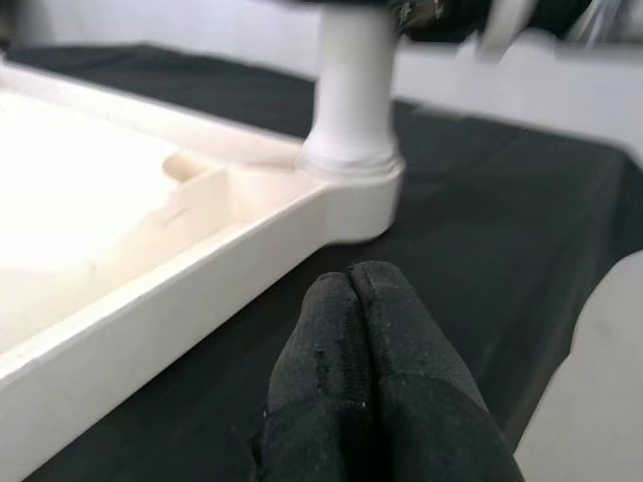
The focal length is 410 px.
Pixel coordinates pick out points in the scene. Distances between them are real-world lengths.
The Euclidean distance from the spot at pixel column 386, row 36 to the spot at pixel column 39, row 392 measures 207 millimeters.
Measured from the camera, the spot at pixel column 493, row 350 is 203 millimeters away.
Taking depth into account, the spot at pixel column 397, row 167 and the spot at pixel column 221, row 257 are 129 millimeters apart.
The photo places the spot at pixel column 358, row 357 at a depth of 66 millimeters.
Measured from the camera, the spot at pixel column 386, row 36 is 202 millimeters away.
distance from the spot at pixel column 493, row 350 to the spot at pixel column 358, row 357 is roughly 162 millimeters
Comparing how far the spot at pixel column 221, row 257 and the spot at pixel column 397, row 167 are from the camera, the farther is the spot at pixel column 397, row 167.
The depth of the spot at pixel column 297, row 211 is 213 millimeters.
